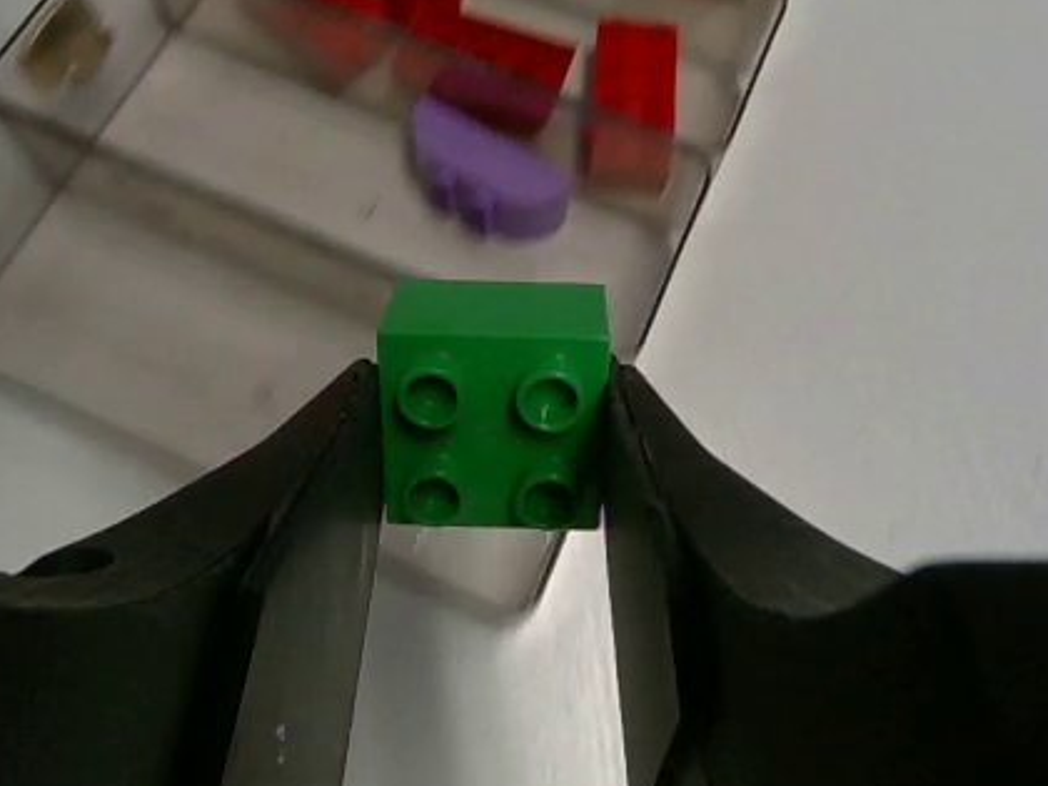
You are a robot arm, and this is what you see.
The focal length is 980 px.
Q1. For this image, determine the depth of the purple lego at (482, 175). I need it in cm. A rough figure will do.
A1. 34 cm.

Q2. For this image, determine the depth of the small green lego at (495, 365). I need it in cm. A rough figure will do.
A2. 13 cm.

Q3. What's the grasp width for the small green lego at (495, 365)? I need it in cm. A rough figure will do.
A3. 3 cm.

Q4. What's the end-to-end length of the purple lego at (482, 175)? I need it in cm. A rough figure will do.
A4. 6 cm.

